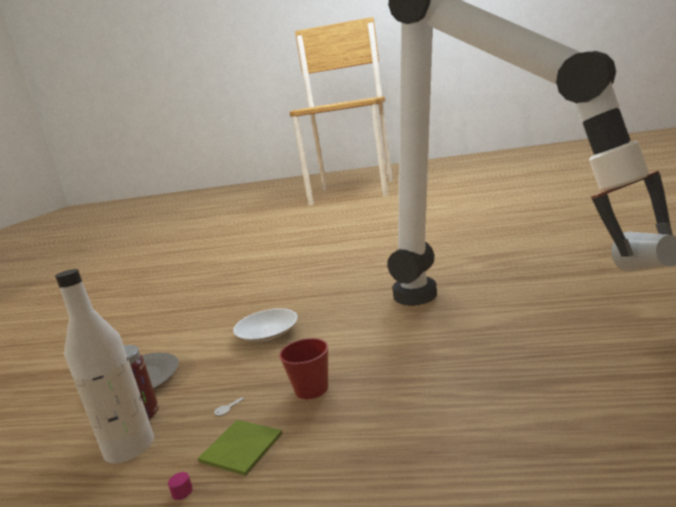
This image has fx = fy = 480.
What's the distance from my viewpoint to the cup at column 649, row 251?
77.7 cm
What's the distance from my viewpoint to the bottle at column 102, row 376?
70.5 cm
What's the distance from my viewpoint to the cylinder at column 180, row 486?
64.3 cm
What's the distance from my viewpoint to the spot at column 663, row 265?
76.7 cm
What's the distance from my viewpoint to the spot at column 254, row 413?
80.7 cm
What's the distance from my viewpoint to the spot at column 251, row 445?
71.9 cm
